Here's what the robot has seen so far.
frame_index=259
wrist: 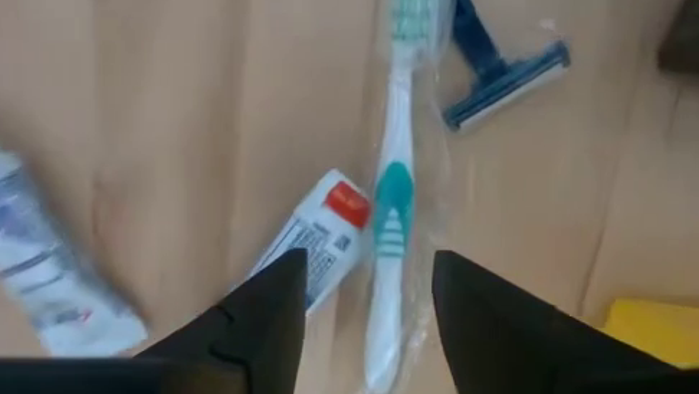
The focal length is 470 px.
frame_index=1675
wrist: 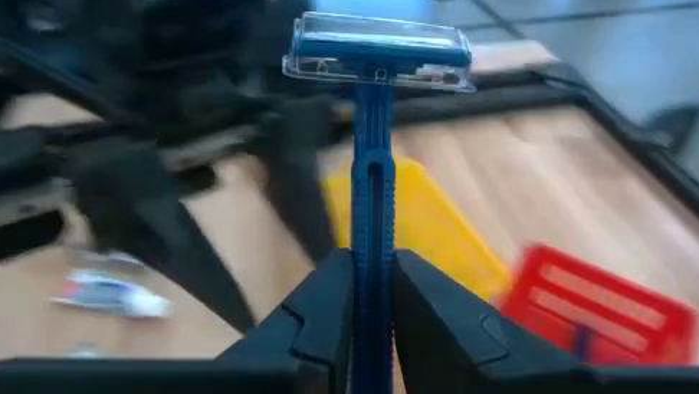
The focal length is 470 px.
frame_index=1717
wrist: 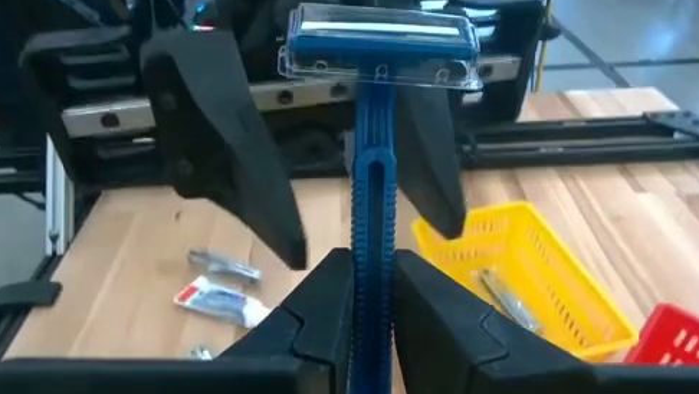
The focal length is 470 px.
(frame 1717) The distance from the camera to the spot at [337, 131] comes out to 19 cm.
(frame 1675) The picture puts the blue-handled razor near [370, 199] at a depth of 10 cm.
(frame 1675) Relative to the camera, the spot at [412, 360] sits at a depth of 9 cm.
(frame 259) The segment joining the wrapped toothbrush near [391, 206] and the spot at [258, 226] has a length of 5 cm.
